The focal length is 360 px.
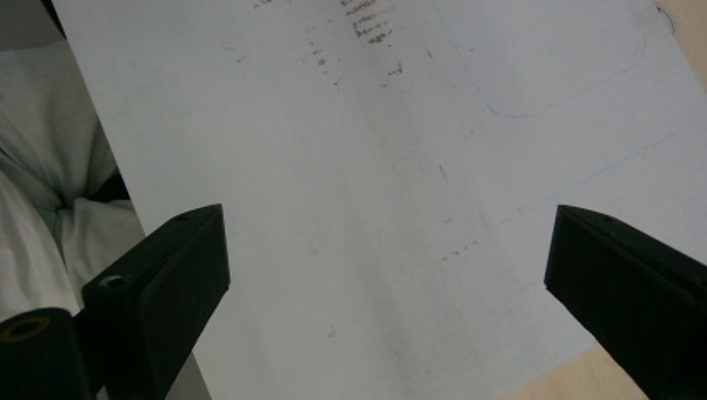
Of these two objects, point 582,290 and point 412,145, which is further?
point 412,145

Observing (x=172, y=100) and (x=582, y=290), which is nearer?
(x=582, y=290)

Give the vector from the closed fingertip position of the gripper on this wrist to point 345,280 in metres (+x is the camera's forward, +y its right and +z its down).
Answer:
(0.173, -0.014, 0.058)

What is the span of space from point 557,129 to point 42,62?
552 millimetres

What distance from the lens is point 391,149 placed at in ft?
0.995

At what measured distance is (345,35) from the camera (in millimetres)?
314

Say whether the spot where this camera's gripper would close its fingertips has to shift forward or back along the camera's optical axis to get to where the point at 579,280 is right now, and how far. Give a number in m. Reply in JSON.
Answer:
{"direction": "back", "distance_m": 0.028}

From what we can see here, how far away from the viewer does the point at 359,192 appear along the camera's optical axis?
296mm

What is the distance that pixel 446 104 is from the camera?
31.3cm

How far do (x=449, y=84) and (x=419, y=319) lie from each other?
20.0cm

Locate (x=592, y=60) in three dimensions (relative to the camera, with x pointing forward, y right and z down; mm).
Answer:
(331, 221, -128)

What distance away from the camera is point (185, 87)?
0.975ft

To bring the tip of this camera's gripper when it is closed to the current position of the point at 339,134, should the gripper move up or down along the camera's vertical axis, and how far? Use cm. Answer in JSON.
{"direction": "up", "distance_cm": 6.1}

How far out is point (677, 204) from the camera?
0.317m

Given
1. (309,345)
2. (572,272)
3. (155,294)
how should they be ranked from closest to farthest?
(155,294) → (572,272) → (309,345)

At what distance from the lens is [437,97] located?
31.3cm

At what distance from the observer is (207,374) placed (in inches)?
10.59

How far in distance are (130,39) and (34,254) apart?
22.3 cm

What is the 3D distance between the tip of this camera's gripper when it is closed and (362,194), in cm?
18.4

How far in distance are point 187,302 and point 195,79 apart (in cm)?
27.1

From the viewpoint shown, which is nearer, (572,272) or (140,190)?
(572,272)

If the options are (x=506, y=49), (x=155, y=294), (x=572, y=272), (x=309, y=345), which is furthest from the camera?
(x=506, y=49)

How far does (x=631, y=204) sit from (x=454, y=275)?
17.2 cm

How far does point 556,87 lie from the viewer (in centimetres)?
32.4

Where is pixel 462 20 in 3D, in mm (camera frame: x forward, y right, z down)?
(326, 99, -161)

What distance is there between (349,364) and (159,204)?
0.634 feet

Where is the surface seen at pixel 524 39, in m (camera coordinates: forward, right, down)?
(0.329, 0.156, -0.146)
